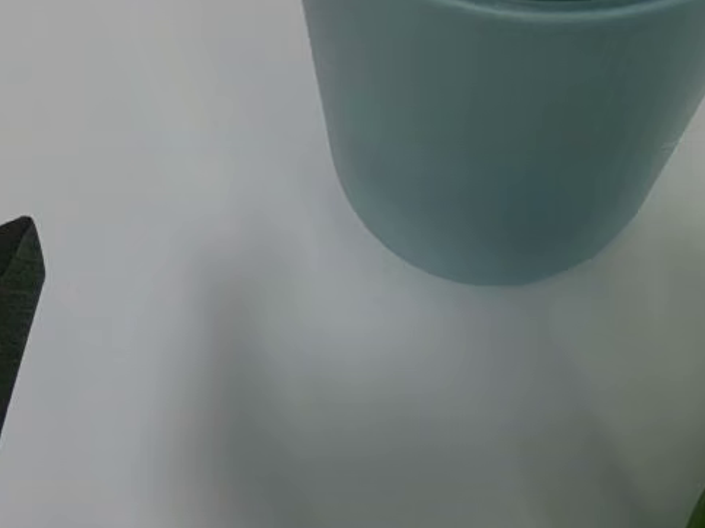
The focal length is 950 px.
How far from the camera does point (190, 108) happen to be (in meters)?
0.23

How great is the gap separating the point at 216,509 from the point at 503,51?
12.1cm

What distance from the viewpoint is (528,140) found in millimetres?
141

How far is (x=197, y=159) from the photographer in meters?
0.23

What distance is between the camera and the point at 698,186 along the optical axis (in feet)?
0.72

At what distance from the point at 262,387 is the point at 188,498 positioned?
1.11 inches

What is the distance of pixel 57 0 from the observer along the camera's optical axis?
0.808 ft

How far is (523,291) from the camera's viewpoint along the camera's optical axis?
211 millimetres

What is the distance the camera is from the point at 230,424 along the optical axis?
0.667 ft

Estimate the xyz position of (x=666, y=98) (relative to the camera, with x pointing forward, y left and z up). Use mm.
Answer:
(137, -45, 24)

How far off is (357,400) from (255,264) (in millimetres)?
40

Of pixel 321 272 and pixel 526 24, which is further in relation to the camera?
pixel 321 272

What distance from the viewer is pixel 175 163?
8.93 inches

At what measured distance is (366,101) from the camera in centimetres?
14.9

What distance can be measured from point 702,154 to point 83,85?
0.15m

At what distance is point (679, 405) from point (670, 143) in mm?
61

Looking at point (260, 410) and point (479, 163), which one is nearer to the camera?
point (479, 163)

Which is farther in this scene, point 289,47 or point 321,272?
point 289,47

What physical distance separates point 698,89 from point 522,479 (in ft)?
0.29

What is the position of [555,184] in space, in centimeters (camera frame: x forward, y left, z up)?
(15.7, -3.3, 1.3)

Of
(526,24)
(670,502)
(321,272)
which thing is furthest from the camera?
(321,272)

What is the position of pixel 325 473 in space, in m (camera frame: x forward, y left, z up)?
(0.198, 0.006, -0.044)

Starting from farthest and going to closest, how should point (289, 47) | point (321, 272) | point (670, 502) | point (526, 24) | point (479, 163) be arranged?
point (289, 47) → point (321, 272) → point (670, 502) → point (479, 163) → point (526, 24)
